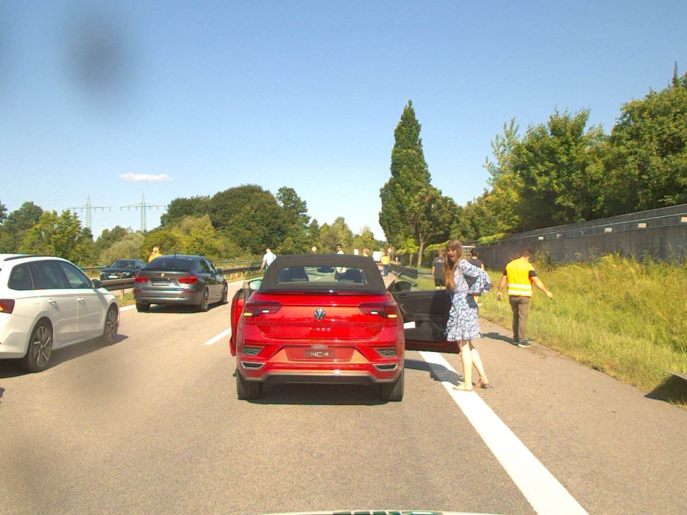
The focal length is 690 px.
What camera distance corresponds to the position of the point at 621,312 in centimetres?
1571

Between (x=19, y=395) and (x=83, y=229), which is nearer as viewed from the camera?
(x=19, y=395)

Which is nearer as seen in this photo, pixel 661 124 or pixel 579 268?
pixel 661 124

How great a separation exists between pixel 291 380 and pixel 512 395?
2.58m

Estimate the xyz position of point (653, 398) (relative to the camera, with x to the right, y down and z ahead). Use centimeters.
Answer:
(350, 151, 780)

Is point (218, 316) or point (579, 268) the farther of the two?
point (579, 268)

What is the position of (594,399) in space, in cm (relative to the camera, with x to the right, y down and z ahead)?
(276, 149, 763)

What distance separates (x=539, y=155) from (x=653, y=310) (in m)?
15.9

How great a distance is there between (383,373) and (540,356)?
16.2 ft

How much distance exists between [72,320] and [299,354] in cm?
466

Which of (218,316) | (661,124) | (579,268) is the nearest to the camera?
(218,316)

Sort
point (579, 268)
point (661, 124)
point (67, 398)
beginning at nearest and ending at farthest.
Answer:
1. point (67, 398)
2. point (661, 124)
3. point (579, 268)

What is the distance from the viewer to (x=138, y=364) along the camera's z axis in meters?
9.77

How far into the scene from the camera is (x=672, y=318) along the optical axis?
14098 millimetres

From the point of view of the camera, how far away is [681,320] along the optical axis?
13.1 metres

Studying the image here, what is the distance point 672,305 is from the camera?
1416cm

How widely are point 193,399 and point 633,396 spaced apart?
486cm

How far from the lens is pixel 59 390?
7.73 meters

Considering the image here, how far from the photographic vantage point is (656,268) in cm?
1772

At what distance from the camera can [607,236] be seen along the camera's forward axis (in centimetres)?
2281

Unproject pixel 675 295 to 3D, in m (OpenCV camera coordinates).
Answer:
(7.10, 0.78, 14.74)

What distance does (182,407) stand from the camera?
23.6 ft

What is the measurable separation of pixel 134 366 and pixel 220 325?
225 inches
